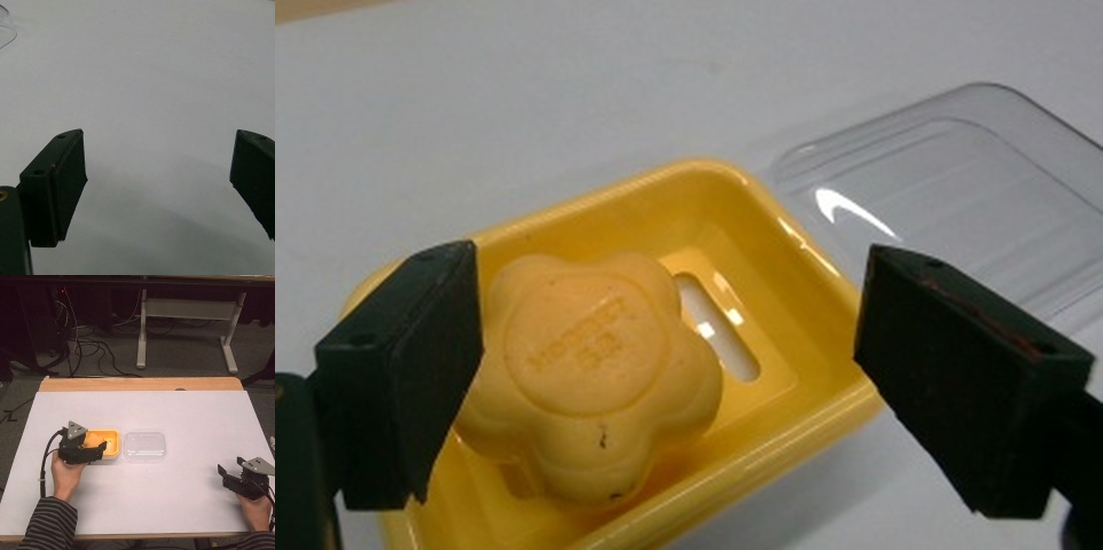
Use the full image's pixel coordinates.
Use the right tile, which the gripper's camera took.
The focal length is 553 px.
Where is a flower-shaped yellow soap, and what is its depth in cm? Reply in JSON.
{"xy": [591, 371], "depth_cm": 12.3}
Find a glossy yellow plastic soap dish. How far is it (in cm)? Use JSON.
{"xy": [786, 290], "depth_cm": 16.7}
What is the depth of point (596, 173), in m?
0.223
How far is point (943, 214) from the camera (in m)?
0.218
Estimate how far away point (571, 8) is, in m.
0.296
